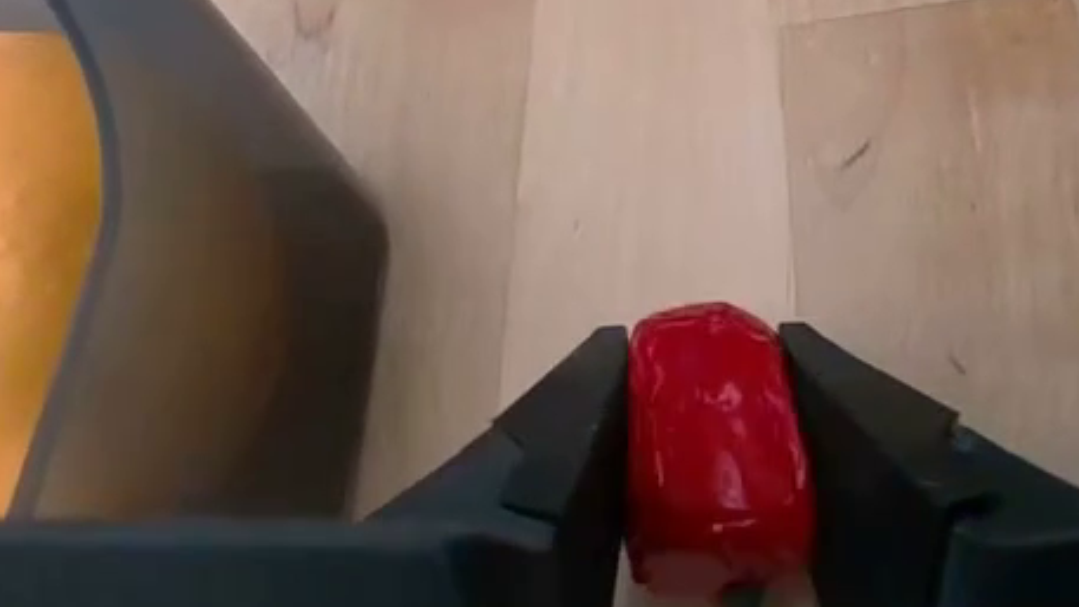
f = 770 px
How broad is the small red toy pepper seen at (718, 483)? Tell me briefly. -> 0.019m or so.
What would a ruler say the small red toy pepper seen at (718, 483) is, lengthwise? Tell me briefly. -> 0.035m.
